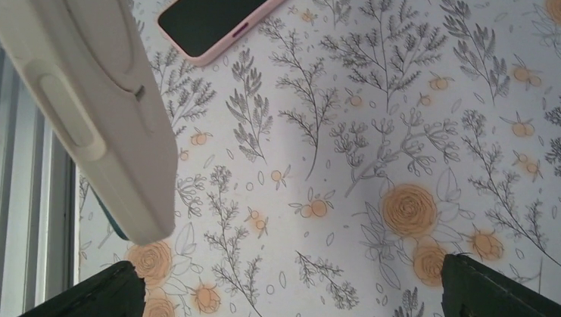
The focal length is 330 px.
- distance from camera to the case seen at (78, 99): 8.1cm
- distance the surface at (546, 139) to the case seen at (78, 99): 29.0cm
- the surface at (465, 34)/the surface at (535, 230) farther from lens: The surface at (465, 34)
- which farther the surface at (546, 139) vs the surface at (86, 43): The surface at (546, 139)
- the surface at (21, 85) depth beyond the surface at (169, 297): 8.0cm
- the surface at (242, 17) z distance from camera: 29.5cm
